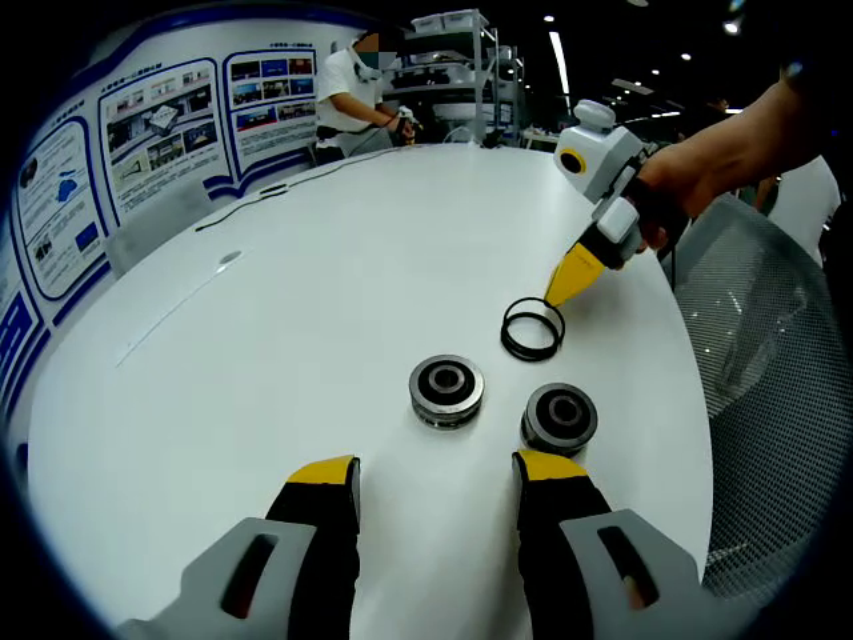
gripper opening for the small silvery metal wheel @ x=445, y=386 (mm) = 39
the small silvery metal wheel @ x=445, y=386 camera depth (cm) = 15.4
